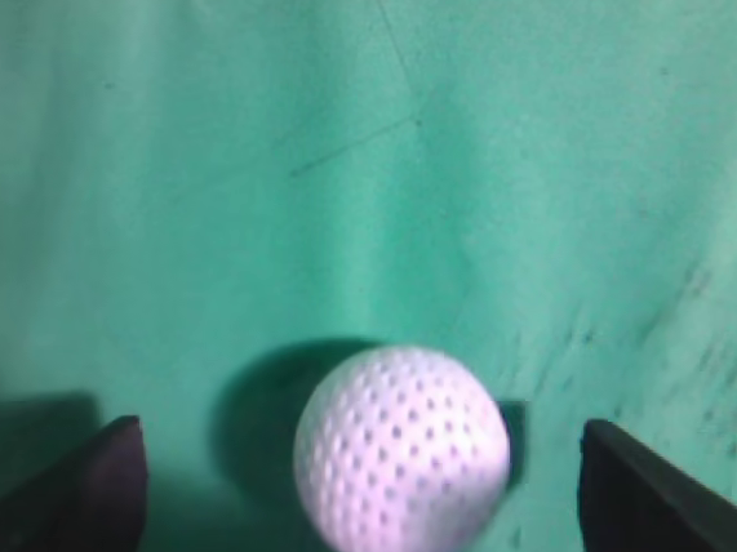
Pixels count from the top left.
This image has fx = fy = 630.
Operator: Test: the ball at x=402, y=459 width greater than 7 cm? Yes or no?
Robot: no
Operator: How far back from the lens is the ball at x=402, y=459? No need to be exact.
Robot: Estimated at 11 cm.
